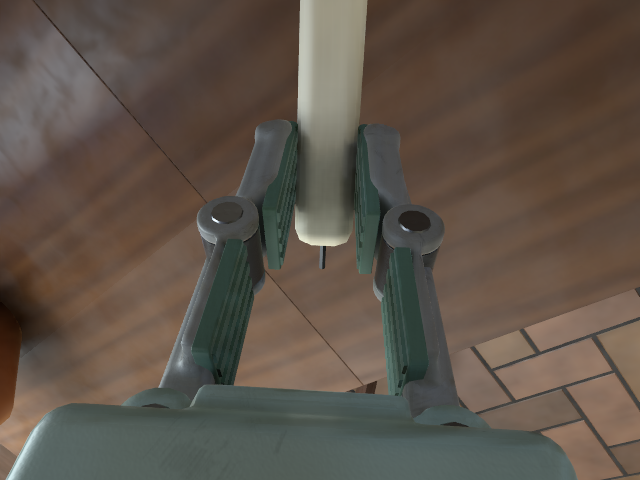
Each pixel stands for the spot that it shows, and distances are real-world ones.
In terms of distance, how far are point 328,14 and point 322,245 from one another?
0.072m

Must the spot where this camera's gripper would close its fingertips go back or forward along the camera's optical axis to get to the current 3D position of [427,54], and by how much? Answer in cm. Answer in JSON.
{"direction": "forward", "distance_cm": 9.1}

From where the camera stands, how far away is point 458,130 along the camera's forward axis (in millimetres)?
241

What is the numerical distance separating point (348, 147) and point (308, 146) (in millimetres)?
13

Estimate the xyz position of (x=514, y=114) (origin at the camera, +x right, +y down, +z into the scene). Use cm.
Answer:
(10.6, -6.8, 23.1)

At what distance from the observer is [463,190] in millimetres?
257

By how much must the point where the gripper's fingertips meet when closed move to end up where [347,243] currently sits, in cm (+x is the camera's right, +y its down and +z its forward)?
(1.7, 2.2, 15.8)

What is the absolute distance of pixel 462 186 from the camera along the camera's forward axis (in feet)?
0.841

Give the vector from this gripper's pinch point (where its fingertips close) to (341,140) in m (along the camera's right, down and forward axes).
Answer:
(0.005, -0.012, -0.002)

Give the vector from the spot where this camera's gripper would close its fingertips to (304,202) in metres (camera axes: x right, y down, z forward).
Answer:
(-0.007, 0.007, 0.005)

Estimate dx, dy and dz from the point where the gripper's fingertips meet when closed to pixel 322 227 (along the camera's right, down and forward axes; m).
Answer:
(-0.001, 0.015, 0.006)

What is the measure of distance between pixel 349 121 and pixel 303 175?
0.022m

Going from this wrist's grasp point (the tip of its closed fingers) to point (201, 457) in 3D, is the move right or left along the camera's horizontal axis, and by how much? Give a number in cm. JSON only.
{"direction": "left", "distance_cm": 1.6}

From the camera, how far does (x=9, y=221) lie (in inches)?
13.87

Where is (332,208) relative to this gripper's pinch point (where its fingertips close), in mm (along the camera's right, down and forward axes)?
(2, 9, 4)

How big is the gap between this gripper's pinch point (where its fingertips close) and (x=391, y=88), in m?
0.128

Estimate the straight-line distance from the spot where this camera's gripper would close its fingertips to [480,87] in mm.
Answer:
141

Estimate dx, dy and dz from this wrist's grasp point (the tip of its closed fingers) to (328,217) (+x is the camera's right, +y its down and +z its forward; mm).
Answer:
(1, 12, 5)

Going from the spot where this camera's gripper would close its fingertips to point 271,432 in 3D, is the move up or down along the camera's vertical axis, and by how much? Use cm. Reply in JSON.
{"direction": "down", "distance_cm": 4.4}

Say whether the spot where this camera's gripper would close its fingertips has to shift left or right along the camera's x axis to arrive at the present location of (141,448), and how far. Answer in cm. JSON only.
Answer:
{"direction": "left", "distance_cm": 2.4}
